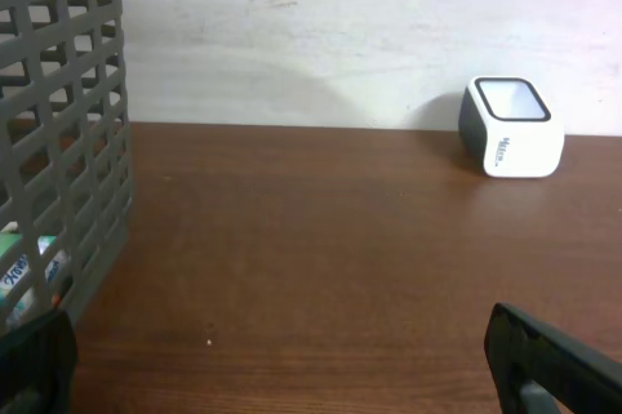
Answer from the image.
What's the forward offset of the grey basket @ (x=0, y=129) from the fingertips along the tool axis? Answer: The grey basket @ (x=0, y=129) lies ahead of the gripper tips, along the gripper axis, by 9.7 centimetres.
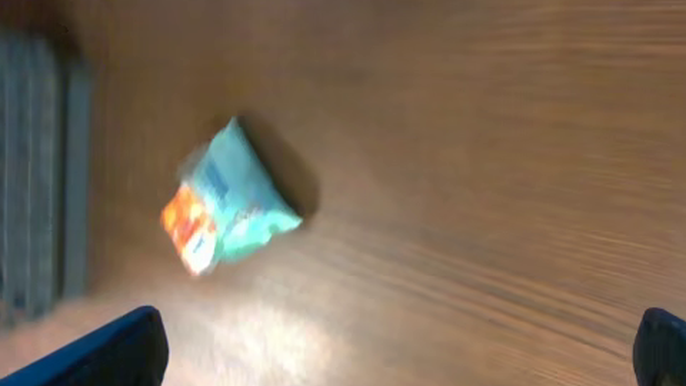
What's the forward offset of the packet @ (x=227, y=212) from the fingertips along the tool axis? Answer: The packet @ (x=227, y=212) lies ahead of the gripper tips, along the gripper axis, by 25.8 centimetres.
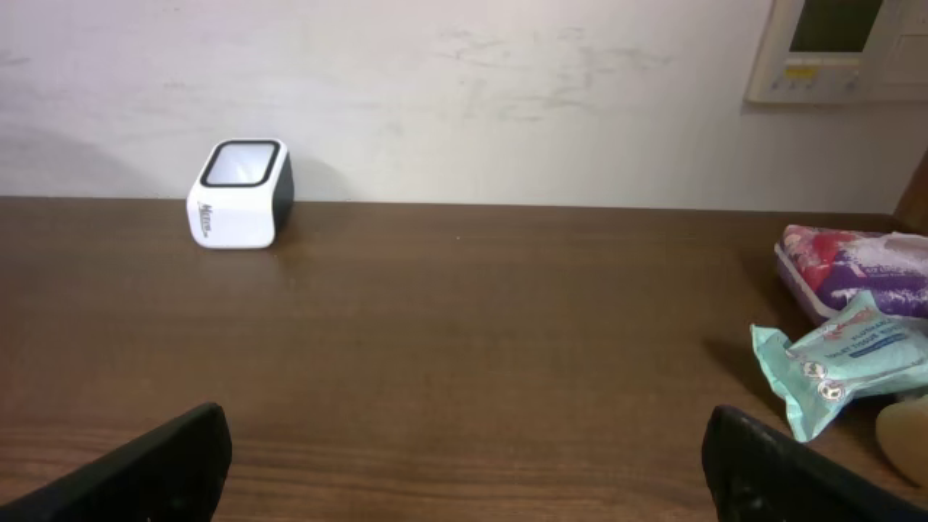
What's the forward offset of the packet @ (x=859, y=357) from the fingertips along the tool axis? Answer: The packet @ (x=859, y=357) lies ahead of the gripper tips, along the gripper axis, by 18.0 centimetres.
